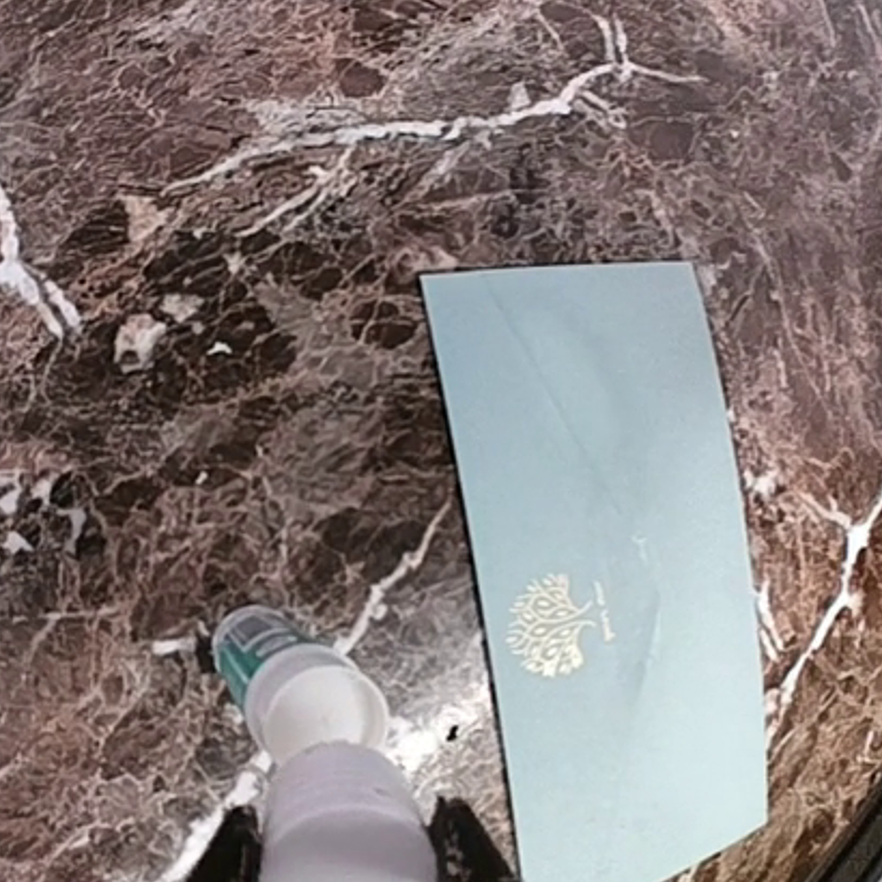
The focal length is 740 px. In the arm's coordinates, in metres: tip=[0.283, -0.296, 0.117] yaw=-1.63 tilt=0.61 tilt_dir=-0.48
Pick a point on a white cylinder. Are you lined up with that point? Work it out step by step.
White cylinder: at (347, 863)
Where the gripper would land if it went straight down: (350, 833)
Offset right in the image ≈ -0.004 m
Offset up in the image ≈ 0.002 m
Image right, in the arm's axes = (cos(yaw), sin(yaw)) = (cos(-1.63), sin(-1.63)) = (-0.059, -0.998)
Image up, in the arm's axes = (-sin(yaw), cos(yaw)) = (0.998, -0.059)
Move = offset right · image right + offset up · image up = -0.004 · (-0.059, -0.998) + 0.002 · (0.998, -0.059) = (0.002, 0.004) m
Target = tip + move = (0.283, -0.296) + (0.002, 0.004) = (0.285, -0.292) m
Length of the move = √(0.002² + 0.004²) = 0.004 m
Lined up (within 0.02 m)? 0.004 < 0.02, so yes
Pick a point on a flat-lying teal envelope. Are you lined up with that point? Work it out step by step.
Flat-lying teal envelope: at (588, 416)
Where the gripper would land if it went straight down: (350, 833)
Offset right in the image ≈ 0.107 m
Offset up in the image ≈ 0.077 m
Image right, in the arm's axes = (cos(yaw), sin(yaw)) = (cos(-1.63), sin(-1.63)) = (-0.059, -0.998)
Image up, in the arm's axes = (-sin(yaw), cos(yaw)) = (0.998, -0.059)
Move = offset right · image right + offset up · image up = 0.107 · (-0.059, -0.998) + 0.077 · (0.998, -0.059) = (0.071, -0.111) m
Target = tip + move = (0.283, -0.296) + (0.071, -0.111) = (0.354, -0.407) m
Length of the move = √(0.071² + (-0.111)²) = 0.132 m
Lined up (within 0.02 m)? 0.132 ≥ 0.02, so no
